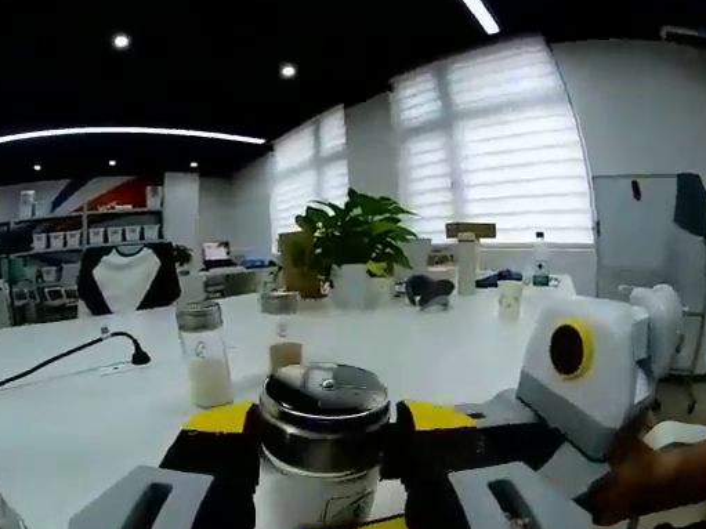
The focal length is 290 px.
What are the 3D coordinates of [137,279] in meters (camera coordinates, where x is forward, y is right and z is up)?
(0.901, -0.834, -0.051)

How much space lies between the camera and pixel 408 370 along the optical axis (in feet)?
1.295

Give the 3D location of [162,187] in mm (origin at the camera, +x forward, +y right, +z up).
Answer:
(4058, -3218, 1367)

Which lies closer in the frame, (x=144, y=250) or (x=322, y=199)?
(x=144, y=250)

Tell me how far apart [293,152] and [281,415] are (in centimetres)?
410.5

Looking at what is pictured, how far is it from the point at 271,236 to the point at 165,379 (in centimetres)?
407.4

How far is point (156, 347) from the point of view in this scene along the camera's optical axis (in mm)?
473

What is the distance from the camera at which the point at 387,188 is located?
9.018ft

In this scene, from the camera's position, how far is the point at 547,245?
68.59 inches

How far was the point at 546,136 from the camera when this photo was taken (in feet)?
5.513

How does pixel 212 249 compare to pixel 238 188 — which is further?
pixel 238 188

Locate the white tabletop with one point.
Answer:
[60, 424]

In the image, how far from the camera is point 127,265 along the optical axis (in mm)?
905

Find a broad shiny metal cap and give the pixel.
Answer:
(325, 410)

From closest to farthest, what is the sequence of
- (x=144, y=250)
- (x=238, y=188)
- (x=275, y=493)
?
(x=275, y=493) < (x=144, y=250) < (x=238, y=188)

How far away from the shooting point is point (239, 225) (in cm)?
492.1

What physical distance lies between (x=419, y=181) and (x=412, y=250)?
1.395 m

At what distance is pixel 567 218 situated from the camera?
1.664 metres

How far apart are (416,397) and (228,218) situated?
537.7 centimetres

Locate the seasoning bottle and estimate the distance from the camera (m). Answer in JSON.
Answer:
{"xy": [325, 448], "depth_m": 0.078}

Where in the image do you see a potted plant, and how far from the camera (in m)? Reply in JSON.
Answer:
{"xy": [353, 235], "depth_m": 0.870}
